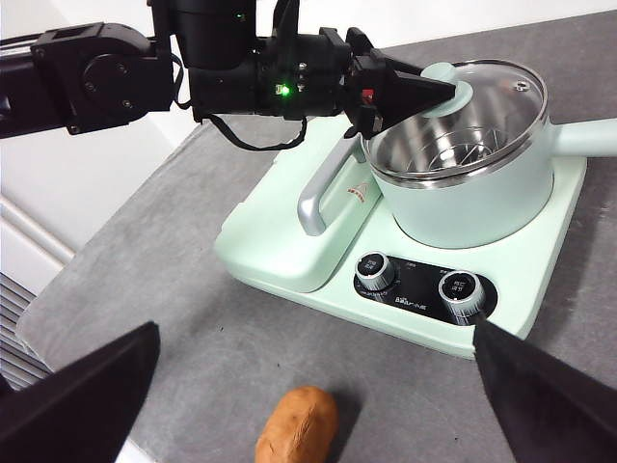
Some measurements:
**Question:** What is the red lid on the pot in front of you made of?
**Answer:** The lid isn't red; it's clear, probably glass.

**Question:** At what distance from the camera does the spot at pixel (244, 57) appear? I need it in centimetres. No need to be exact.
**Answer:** 31 cm

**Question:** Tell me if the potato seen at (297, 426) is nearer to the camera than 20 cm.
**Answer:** no

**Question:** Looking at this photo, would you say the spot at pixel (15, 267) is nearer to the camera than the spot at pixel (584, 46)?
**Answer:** no

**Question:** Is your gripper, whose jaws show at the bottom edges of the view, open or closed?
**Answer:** Open.

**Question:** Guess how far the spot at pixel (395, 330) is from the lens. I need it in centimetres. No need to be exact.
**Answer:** 39 cm

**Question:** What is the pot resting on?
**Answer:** The pot is resting on a pale green cooking appliance with two knobs.

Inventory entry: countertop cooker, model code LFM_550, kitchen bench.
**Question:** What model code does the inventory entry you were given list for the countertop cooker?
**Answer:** LFM_550

